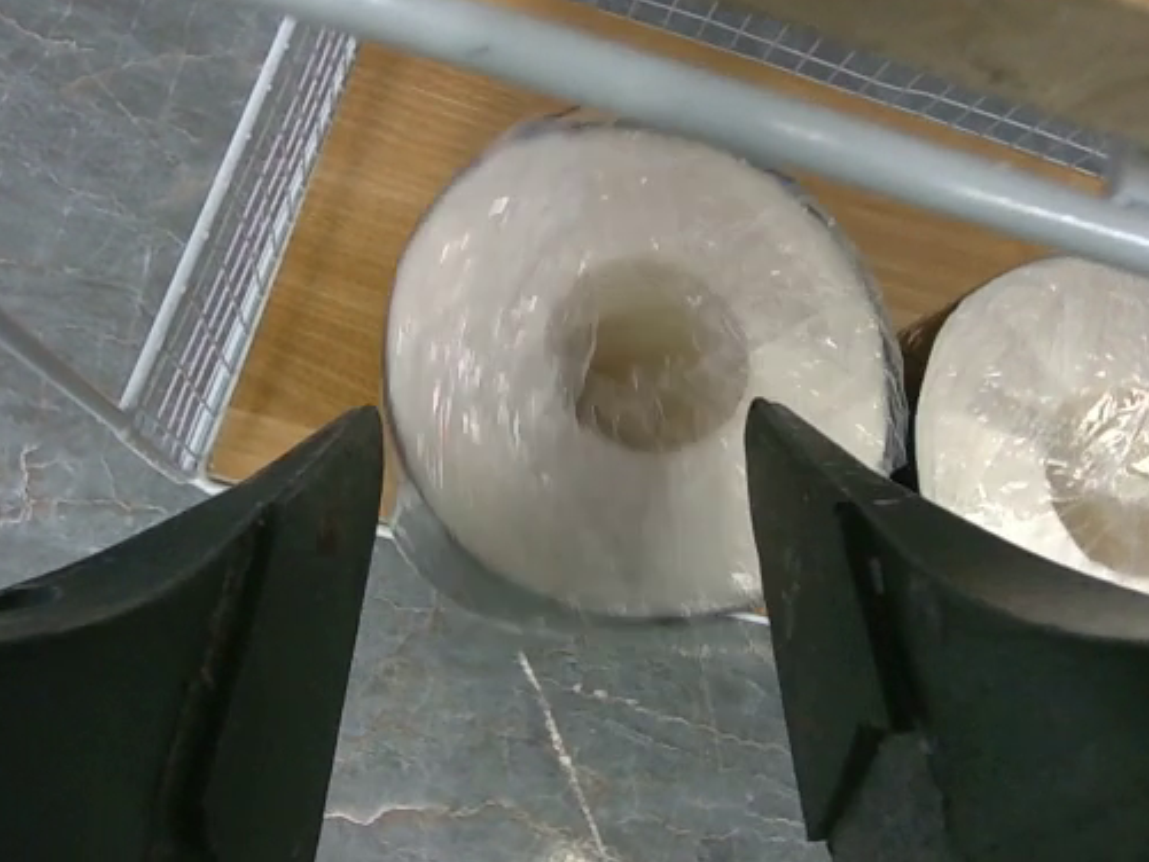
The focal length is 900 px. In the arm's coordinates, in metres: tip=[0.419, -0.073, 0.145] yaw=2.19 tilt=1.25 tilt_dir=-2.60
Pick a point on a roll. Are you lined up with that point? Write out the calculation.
Roll: pixel (615, 280)
Where the gripper would land if it went straight down: (564, 429)
Error right in the image ≈ 0.011 m
Error up in the image ≈ 0.031 m
Image right, in the arm's axes = (cos(yaw), sin(yaw)) = (cos(2.19), sin(2.19)) = (-0.580, 0.814)
Image up, in the arm's axes = (-sin(yaw), cos(yaw)) = (-0.814, -0.580)
Move = error right × image right + error up × image up = 0.011 × (-0.580, 0.814) + 0.031 × (-0.814, -0.580) = (-0.032, -0.009) m
Target = tip + move = (0.419, -0.073) + (-0.032, -0.009) = (0.387, -0.082) m
Length of the move = √((-0.032)² + (-0.009)²) = 0.033 m
Lined up (within 0.02 m)? 0.033 ≥ 0.02, so no
